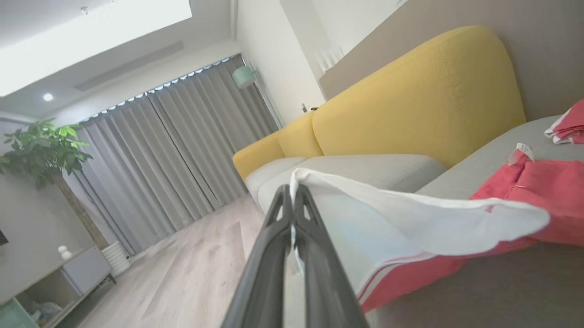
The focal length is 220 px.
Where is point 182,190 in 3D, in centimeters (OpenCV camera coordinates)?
(-169.0, 25.2, 340.5)

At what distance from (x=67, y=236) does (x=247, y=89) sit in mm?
2986

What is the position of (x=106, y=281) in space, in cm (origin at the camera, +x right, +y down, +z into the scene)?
(-210.7, 122.6, 242.2)

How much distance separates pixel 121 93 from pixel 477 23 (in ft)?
12.914

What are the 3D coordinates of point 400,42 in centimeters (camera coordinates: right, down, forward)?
(51.1, -62.5, 103.4)

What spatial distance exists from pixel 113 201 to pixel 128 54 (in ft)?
6.691

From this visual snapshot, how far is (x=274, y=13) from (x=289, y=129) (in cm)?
103.1

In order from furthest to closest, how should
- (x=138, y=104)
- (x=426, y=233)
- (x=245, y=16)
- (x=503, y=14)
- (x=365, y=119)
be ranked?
(x=138, y=104) > (x=245, y=16) > (x=365, y=119) > (x=503, y=14) > (x=426, y=233)

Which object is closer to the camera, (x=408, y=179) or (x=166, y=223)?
(x=408, y=179)

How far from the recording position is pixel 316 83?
190.5 cm

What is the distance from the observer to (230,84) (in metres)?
3.520

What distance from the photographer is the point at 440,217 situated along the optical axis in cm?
10.4

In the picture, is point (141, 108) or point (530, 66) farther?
point (141, 108)

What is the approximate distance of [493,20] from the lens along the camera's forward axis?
27.07 inches

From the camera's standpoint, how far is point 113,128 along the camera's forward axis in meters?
3.130

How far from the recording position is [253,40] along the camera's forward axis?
275.6 cm

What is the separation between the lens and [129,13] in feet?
7.644

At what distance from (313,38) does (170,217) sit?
10.239ft

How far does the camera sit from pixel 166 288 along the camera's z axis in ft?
5.240

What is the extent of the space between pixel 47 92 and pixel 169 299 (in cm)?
304.8

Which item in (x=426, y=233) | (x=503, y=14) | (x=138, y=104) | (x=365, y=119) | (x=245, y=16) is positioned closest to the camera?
(x=426, y=233)

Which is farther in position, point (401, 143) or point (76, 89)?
point (76, 89)

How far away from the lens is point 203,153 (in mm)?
3458
